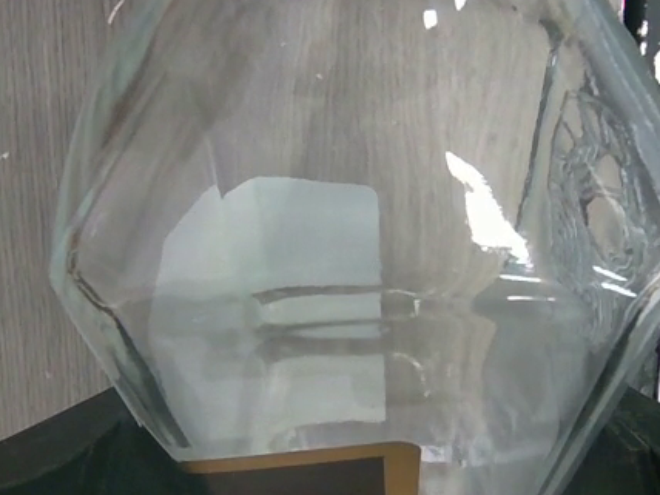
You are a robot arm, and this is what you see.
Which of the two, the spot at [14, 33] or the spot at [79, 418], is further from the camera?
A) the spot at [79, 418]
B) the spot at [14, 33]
B) the spot at [14, 33]
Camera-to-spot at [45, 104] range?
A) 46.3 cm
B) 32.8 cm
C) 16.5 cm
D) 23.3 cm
D) 23.3 cm
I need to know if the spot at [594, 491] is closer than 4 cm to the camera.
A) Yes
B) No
B) No
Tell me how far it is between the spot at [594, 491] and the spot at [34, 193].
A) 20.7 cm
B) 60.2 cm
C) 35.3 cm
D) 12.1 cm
A) 20.7 cm
